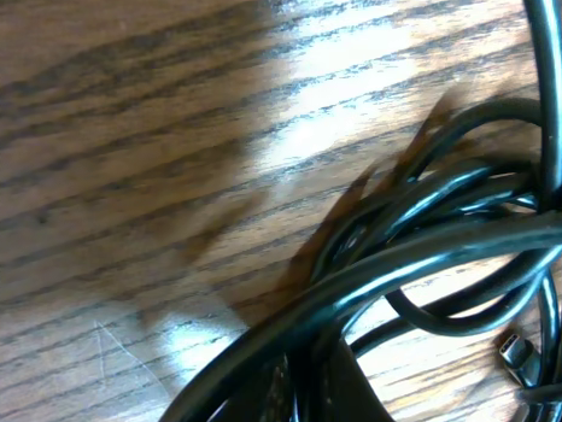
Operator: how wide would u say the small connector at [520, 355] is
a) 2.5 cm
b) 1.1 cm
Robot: b
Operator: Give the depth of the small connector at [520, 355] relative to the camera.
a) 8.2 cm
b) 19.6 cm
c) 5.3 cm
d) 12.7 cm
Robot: d
